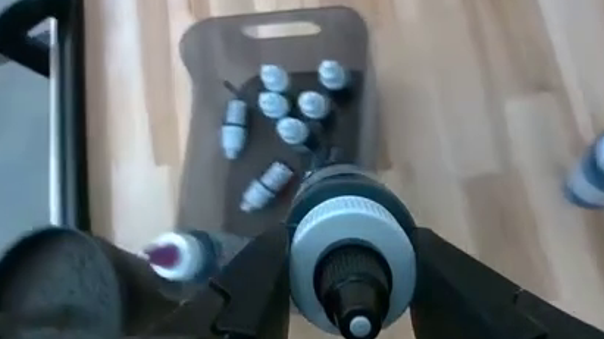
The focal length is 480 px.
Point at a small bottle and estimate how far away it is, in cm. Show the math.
Position in the image: (234, 122)
Edge pixels: (232, 159), (235, 99)
Size in pixels = √((235 − 232)² + (159 − 99)²) = 60 px
Physical size ≈ 5.0 cm
Distance = focal length × physical size ÷ size in pixels = 480 × 5.0 ÷ 60 = 40.0 cm
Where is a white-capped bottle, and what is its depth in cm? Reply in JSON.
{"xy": [263, 188], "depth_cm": 36.7}
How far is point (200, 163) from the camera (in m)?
0.409
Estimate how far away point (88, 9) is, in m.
0.488
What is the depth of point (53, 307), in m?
0.319
